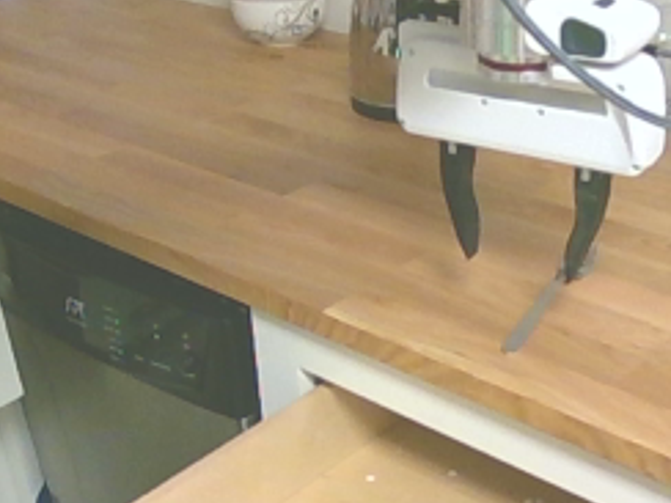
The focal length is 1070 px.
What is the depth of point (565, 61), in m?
0.69
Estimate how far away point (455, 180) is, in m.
0.81
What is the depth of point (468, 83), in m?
0.75
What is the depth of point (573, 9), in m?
0.67
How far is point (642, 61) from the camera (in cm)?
68.7
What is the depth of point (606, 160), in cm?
71.9
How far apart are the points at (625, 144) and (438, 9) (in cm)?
16.7
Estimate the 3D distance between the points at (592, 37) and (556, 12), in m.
0.03
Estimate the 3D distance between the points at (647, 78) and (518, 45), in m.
0.09
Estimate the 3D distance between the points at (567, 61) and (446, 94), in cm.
10.6
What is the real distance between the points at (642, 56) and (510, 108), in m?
0.10
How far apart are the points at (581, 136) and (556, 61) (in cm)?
5.4
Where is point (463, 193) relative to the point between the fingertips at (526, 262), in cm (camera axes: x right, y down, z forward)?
-4.9, -5.1, -1.2
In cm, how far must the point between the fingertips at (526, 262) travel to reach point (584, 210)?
7.9
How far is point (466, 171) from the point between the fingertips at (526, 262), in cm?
8.4
